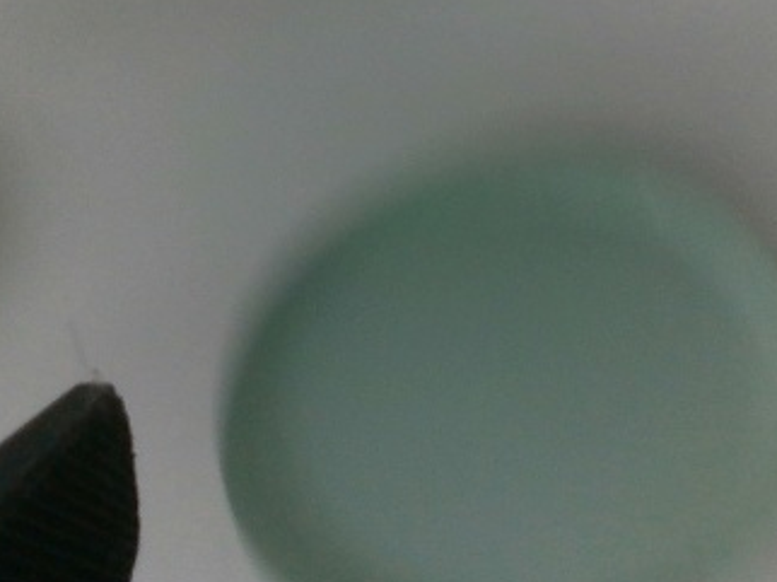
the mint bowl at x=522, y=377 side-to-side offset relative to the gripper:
34 mm right
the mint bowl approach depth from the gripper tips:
216 mm
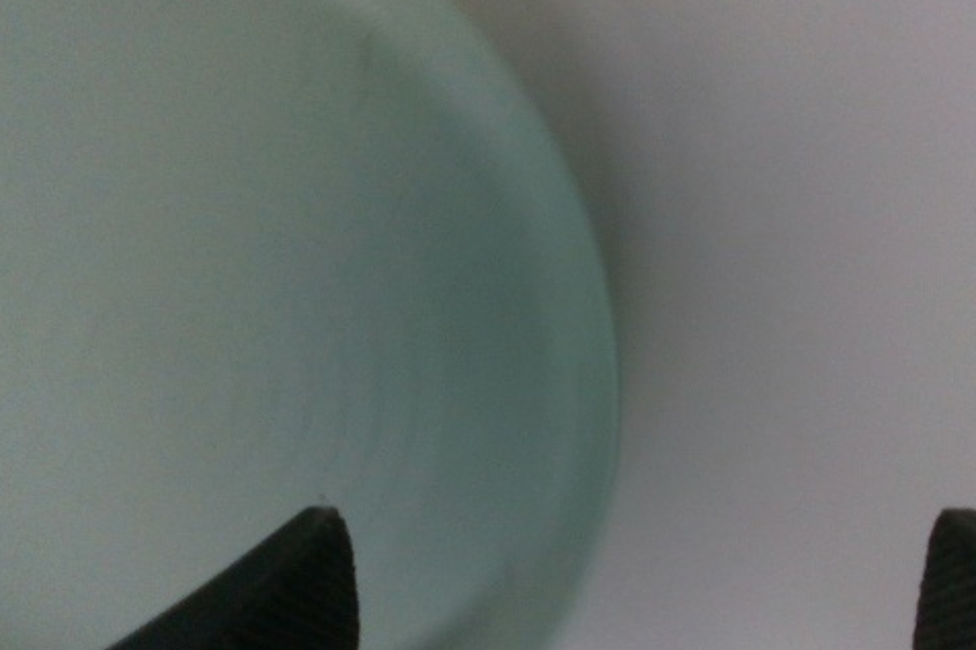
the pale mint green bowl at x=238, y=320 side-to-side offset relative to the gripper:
77 mm left
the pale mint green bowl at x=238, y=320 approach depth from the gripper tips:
78 mm
